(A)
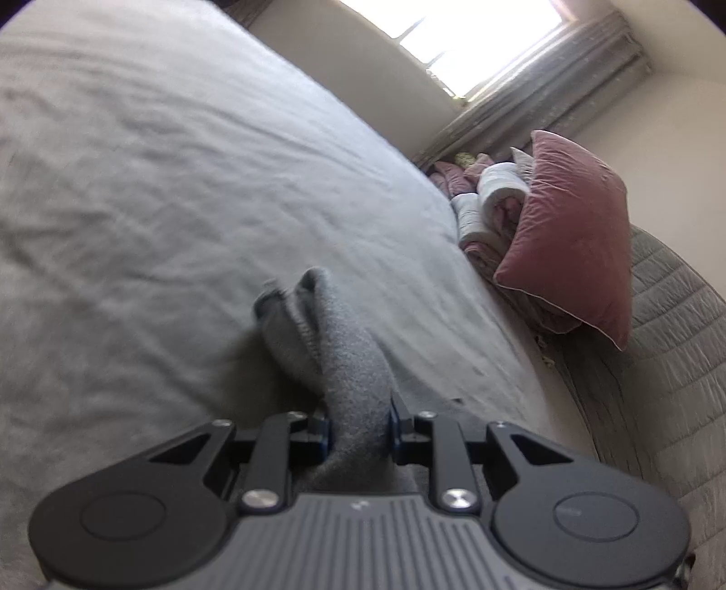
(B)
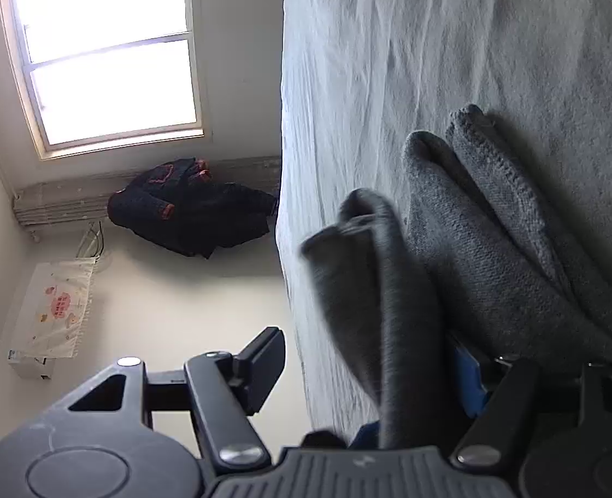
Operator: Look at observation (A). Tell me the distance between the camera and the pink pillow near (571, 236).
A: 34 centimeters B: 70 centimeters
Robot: B: 70 centimeters
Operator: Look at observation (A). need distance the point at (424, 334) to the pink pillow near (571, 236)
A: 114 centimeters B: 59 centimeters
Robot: B: 59 centimeters
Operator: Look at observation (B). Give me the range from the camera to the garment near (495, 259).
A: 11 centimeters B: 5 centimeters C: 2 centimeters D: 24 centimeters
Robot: A: 11 centimeters
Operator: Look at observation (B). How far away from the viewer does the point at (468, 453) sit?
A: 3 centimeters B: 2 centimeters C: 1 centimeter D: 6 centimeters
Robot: D: 6 centimeters
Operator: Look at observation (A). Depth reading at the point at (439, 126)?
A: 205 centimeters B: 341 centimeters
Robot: A: 205 centimeters
